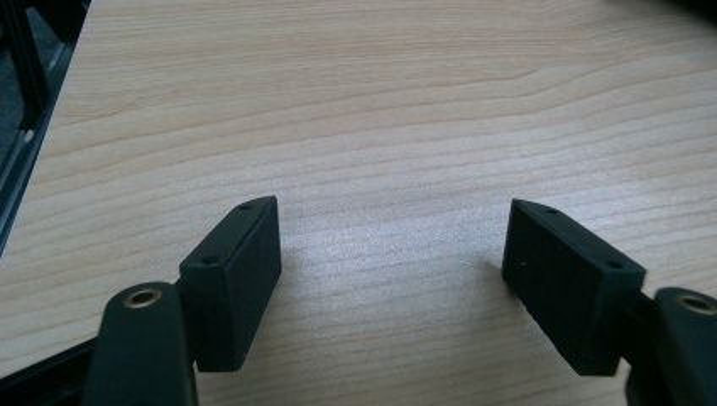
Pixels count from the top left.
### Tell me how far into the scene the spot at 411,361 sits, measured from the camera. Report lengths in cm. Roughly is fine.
Approximately 10 cm.

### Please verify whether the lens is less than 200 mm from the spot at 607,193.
Yes.

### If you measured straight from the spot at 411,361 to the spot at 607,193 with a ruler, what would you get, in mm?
Just about 85 mm.

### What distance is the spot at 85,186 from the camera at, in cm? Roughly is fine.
Close to 12 cm.

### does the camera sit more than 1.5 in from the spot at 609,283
Yes.

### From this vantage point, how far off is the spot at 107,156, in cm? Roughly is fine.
Close to 13 cm.

